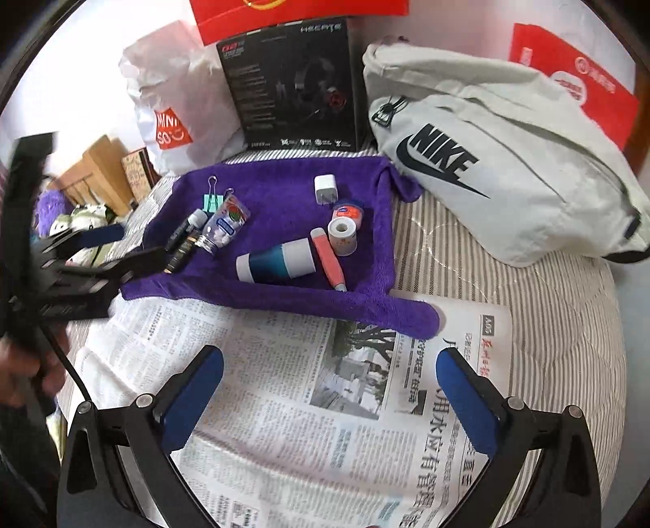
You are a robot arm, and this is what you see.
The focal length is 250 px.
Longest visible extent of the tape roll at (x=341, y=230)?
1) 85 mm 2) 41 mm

2

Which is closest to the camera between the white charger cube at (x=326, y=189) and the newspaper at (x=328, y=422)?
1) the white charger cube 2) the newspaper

2

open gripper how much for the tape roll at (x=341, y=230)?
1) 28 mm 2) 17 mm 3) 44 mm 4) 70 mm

1

